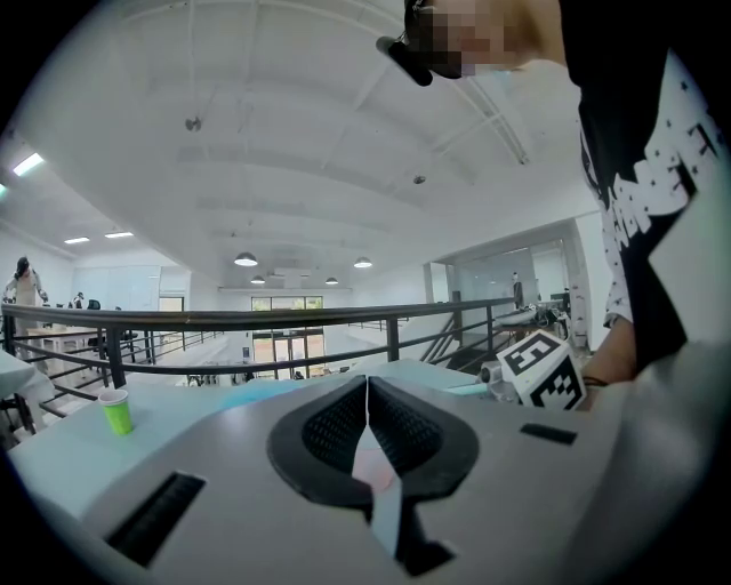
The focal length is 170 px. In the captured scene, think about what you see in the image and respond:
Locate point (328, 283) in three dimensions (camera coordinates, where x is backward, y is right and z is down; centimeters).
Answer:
(-682.9, -150.4, -37.4)

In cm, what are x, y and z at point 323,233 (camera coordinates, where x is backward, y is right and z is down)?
(-546.1, -138.9, -196.6)

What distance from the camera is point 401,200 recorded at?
4240 mm

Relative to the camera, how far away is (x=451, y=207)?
12.733ft

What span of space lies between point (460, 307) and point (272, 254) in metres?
6.379

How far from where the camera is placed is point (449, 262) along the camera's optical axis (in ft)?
19.142

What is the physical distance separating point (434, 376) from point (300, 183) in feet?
13.840

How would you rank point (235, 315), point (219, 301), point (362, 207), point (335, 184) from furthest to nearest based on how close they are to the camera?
1. point (219, 301)
2. point (362, 207)
3. point (335, 184)
4. point (235, 315)

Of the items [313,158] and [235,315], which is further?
[313,158]

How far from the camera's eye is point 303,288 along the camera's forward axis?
254.69 inches

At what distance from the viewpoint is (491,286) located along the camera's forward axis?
501.3 cm

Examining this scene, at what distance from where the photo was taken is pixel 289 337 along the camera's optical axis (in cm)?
788.9

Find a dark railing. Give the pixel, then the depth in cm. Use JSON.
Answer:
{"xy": [229, 318], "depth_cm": 57.5}

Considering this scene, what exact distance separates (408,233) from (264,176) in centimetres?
424.9

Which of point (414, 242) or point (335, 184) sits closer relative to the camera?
point (335, 184)

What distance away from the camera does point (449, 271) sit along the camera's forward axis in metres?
5.960

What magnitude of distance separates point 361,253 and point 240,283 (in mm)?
5075

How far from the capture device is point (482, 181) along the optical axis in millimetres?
3052
